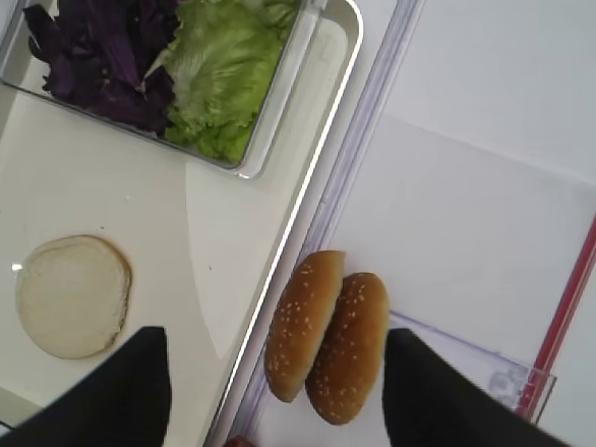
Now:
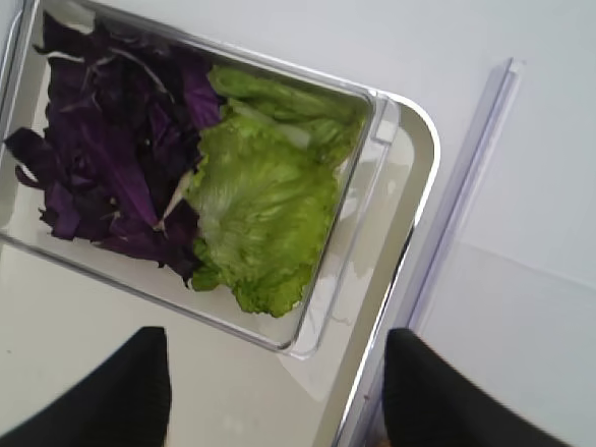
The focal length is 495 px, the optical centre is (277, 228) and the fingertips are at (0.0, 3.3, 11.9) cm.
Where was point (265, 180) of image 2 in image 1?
[227, 42]
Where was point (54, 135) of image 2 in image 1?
[62, 21]
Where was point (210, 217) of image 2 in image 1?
[182, 83]
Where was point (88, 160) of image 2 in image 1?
[89, 29]
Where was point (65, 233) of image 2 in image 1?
[63, 94]
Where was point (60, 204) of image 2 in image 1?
[61, 70]
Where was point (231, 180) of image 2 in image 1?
[201, 51]
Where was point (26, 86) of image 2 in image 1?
out of view
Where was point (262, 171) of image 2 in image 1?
[226, 37]
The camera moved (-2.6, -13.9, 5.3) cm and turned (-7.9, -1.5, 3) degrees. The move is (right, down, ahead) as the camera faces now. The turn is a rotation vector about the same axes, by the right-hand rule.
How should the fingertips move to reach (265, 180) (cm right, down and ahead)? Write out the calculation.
Same point in image 1: (227, 42)
Lens distortion: small
Corrected for the turn = (227, 42) rotated by (7.9, 1.5, -3) degrees = (225, -37)
Shift in y = -37 - 180 = -217 px
Pixels from centre = -37 - 228 = -265 px
Depth = (focal length · move down - pixels from centre · move ahead) / shift = (495 · (-13.9) - (-265) · 5.3) / (-217) = (-6880.5 - (-1404.5)) / (-217) = -5476 / (-217) = 25.2 cm
Right of the camera = (x - centre x) · depth / focal length = (265 - 277) · 25.2 / 495 = -0.6 cm
Down from the camera = (y - centre y) · depth / focal length = (180 - 228) · 25.2 / 495 = -2.4 cm
Offset = (right, down, depth) - fingertips = (-0.6, -2.4, 25.2) - (0.0, 3.3, 11.9) = (-0.6, -5.7, 13.3) cm
Would closing now pinch that exact spot? no
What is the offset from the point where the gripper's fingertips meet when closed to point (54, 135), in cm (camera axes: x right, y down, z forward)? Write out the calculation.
Same point in image 1: (62, 21)
Lens distortion: small
Corrected for the turn = (62, 21) rotated by (7.9, 1.5, -3) degrees = (50, -49)
Shift in y = -49 - 135 = -184 px
Pixels from centre = -49 - 228 = -277 px
Depth = (focal length · move down - pixels from centre · move ahead) / shift = (495 · (-13.9) - (-277) · 5.3) / (-184) = (-6880.5 - (-1468.1)) / (-184) = -5412.4 / (-184) = 29.4 cm
Right of the camera = (x - centre x) · depth / focal length = (54 - 277) · 29.4 / 495 = -13.2 cm
Down from the camera = (y - centre y) · depth / focal length = (135 - 228) · 29.4 / 495 = -5.5 cm
Offset = (right, down, depth) - fingertips = (-13.2, -5.5, 29.4) - (0.0, 3.3, 11.9) = (-13.2, -8.8, 17.5) cm
Would closing now pinch that exact spot? no
